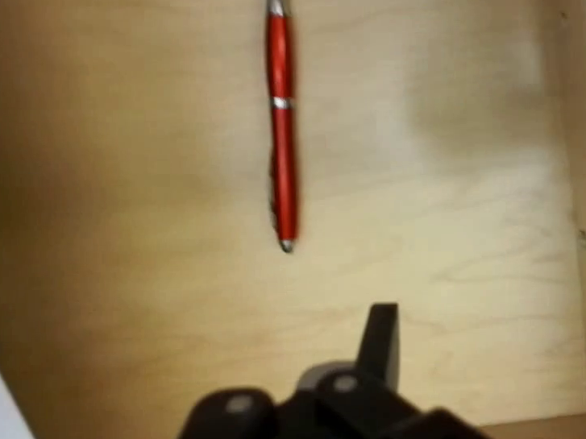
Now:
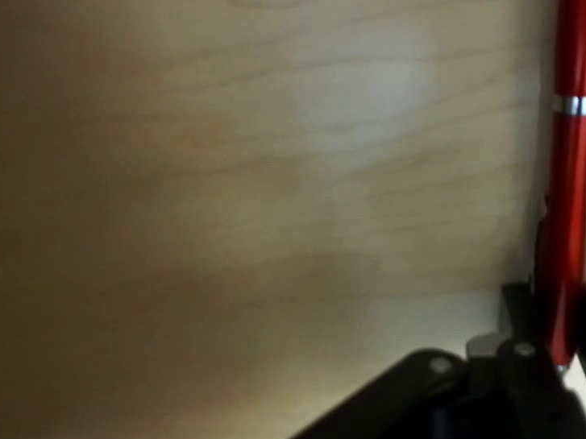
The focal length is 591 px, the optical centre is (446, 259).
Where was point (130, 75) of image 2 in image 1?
[65, 72]
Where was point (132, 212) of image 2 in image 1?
[65, 142]
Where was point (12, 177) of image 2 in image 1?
[4, 120]
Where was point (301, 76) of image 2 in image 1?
[149, 77]
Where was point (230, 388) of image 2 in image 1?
[117, 246]
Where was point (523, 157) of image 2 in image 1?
[264, 124]
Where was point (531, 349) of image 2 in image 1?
on the gripper
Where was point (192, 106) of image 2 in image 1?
[95, 89]
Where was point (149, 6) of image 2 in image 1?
[74, 39]
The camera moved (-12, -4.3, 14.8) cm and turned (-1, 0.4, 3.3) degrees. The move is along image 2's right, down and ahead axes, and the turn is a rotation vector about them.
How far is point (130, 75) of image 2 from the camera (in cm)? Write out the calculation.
In image 1: (65, 72)
Lens distortion: small
Corrected for the turn = (65, 72) rotated by (1, -0.4, -3.3) degrees = (46, 82)
Shift in x = 46 - 130 = -84 px
Pixels from centre = 46 - 446 = -400 px
Depth = (focal length * move right - pixels from centre * move ahead) / shift = (591 * (-12) - (-400) * 14.8) / (-84) = (-7092 - (-5920)) / (-84) = -1172 / (-84) = 14.0 cm
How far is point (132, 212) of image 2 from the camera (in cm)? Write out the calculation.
In image 1: (65, 142)
Lens distortion: small
Corrected for the turn = (65, 142) rotated by (1, -0.4, -3.3) degrees = (51, 153)
Shift in x = 51 - 132 = -81 px
Pixels from centre = 51 - 446 = -395 px
Depth = (focal length * move right - pixels from centre * move ahead) / shift = (591 * (-12) - (-395) * 14.8) / (-81) = (-7092 - (-5846)) / (-81) = -1246 / (-81) = 15.4 cm
